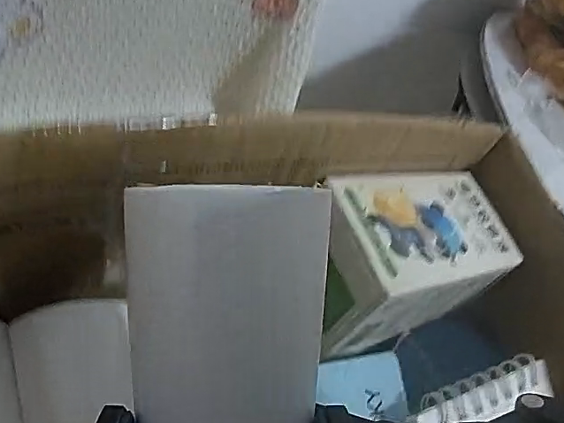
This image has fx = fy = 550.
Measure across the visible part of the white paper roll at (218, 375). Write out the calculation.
Physical size ~ 3.9 cm
Endpoints: (132, 373), (315, 379)
Size in pixels = sqrt((315 - 132)**2 + (379 - 373)**2) = 183 px
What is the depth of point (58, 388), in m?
0.18
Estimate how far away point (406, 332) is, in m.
0.22
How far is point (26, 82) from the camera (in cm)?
31.3
